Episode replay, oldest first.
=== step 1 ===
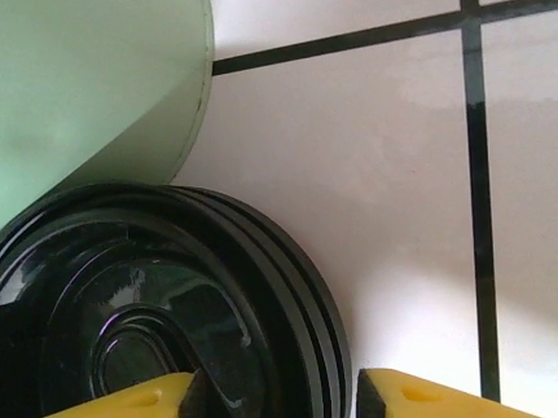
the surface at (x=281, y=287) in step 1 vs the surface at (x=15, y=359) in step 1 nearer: the surface at (x=281, y=287) in step 1
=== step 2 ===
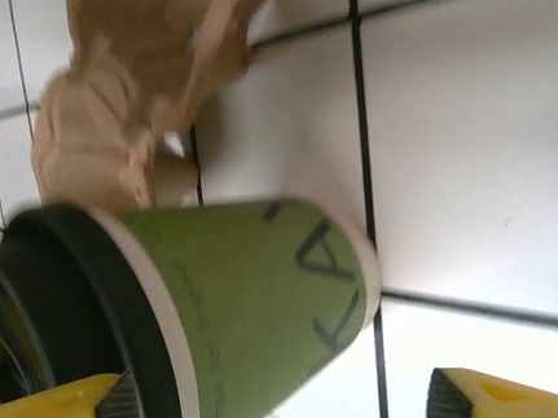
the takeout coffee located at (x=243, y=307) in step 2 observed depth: 133 millimetres
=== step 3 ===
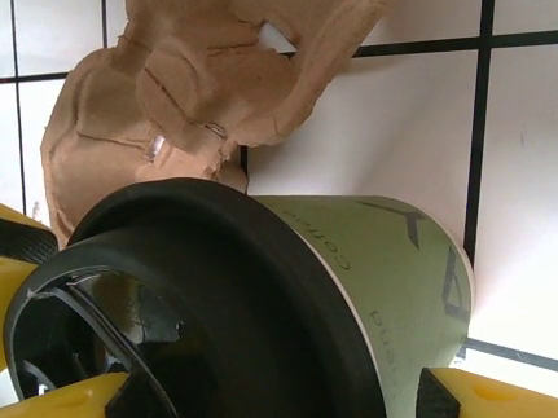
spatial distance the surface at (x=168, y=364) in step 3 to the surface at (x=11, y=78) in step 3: 319 millimetres
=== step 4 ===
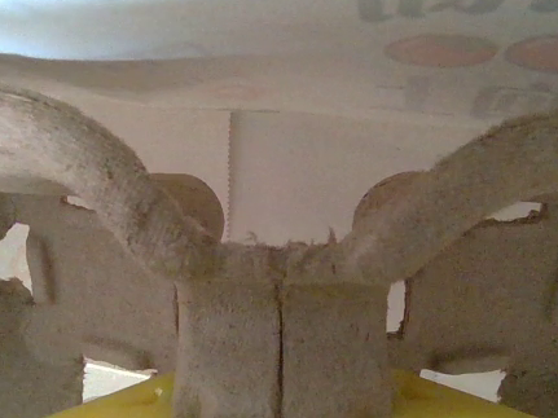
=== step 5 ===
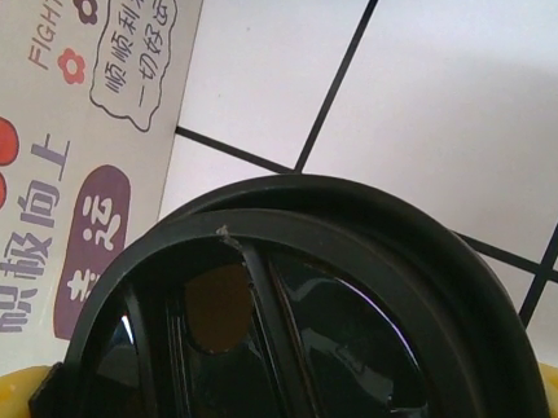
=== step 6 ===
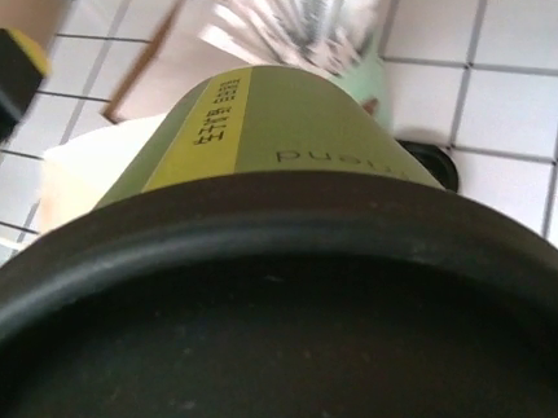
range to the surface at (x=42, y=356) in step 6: 61 millimetres
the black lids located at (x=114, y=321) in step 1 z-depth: 111 millimetres
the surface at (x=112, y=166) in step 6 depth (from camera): 303 millimetres
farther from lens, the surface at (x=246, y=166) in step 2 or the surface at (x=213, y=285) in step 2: the surface at (x=246, y=166) in step 2
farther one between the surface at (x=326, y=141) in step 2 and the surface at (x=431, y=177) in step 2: the surface at (x=326, y=141) in step 2
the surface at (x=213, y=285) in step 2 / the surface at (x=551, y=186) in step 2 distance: 99 millimetres
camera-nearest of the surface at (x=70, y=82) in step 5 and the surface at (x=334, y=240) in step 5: the surface at (x=334, y=240) in step 5
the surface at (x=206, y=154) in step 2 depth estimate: 247 millimetres
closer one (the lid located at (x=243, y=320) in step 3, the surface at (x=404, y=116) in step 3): the lid located at (x=243, y=320) in step 3
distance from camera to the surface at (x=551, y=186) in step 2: 146 millimetres
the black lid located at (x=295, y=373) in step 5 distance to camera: 75 millimetres
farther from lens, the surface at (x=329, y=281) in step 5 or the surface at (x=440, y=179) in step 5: the surface at (x=440, y=179) in step 5
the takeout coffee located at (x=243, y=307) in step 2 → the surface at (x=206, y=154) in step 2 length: 128 millimetres
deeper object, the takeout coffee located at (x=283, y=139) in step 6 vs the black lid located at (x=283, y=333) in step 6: the takeout coffee
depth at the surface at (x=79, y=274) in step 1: 112 millimetres
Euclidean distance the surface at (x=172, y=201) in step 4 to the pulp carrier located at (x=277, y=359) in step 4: 26 millimetres
